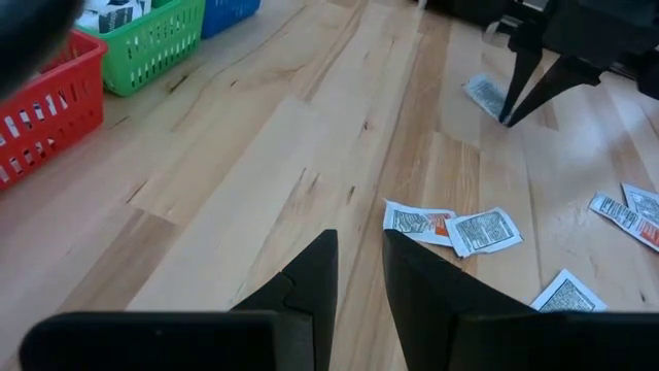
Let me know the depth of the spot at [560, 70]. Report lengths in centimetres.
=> 27.7 cm.
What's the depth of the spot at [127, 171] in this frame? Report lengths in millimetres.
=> 206 mm.
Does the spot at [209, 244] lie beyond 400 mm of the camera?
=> No.
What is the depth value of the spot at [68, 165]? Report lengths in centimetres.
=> 20.0 cm.
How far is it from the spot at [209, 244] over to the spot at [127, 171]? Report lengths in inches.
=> 2.9 in.
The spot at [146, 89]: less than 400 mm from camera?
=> Yes.
